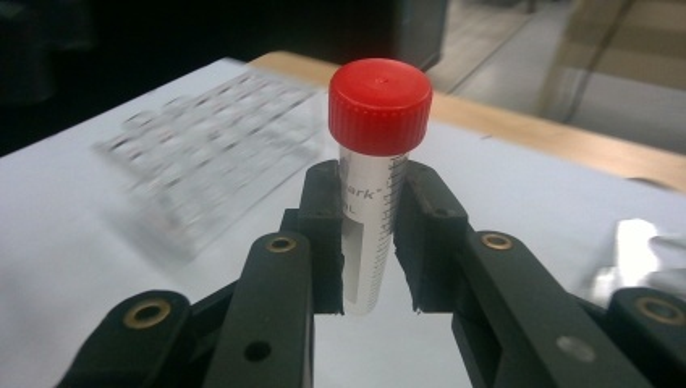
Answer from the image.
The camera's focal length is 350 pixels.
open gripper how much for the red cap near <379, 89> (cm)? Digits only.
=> 2
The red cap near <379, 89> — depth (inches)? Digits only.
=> 3
